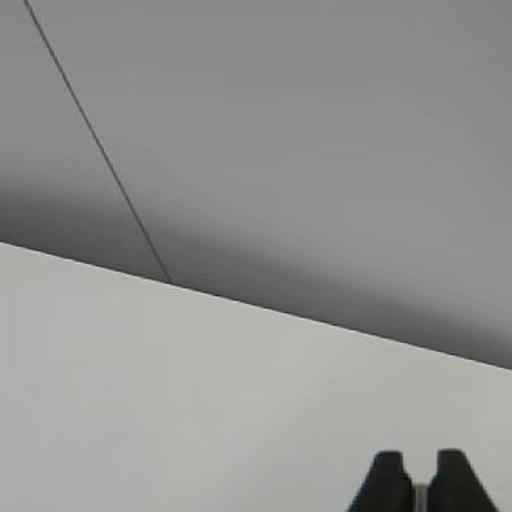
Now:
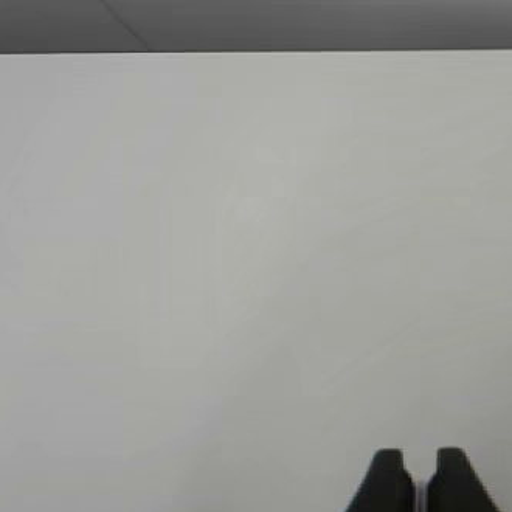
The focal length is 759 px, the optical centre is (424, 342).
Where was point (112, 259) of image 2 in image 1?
[116, 478]
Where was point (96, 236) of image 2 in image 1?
[105, 453]
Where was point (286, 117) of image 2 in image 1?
[307, 389]
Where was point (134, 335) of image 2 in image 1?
out of view
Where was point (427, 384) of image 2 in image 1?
out of view
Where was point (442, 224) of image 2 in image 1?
hidden
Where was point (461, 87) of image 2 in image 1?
[461, 401]
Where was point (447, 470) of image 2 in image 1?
on the gripper
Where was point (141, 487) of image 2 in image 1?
out of view
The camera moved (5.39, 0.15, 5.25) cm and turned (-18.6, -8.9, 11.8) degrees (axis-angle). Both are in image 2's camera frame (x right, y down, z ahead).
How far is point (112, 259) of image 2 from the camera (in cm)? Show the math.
Match in image 1: (116, 478)
Lens distortion: small
With the camera's turn undone = (116, 478) rotated by (18.6, 8.9, -11.8) degrees = (257, 275)
Disparity in x = 257 - 112 = 145 px
Pixels from centre = 257 - 424 = -167 px
Depth = (focal length * move right - pixels from centre * move ahead) / disparity = (759 * 5.39 - (-167) * 5.25) / 145 = (4091.01 - (-876.75)) / 145 = 4967.76 / 145 = 34.3 cm
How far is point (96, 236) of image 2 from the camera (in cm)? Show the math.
Match in image 1: (105, 453)
Lens distortion: small
With the camera's turn undone = (105, 453) rotated by (18.6, 8.9, -11.8) degrees = (240, 254)
Disparity in x = 240 - 96 = 144 px
Pixels from centre = 240 - 424 = -184 px
Depth = (focal length * move right - pixels from centre * move ahead) / disparity = (759 * 5.39 - (-184) * 5.25) / 144 = (4091.01 - (-966)) / 144 = 5057.01 / 144 = 35.1 cm
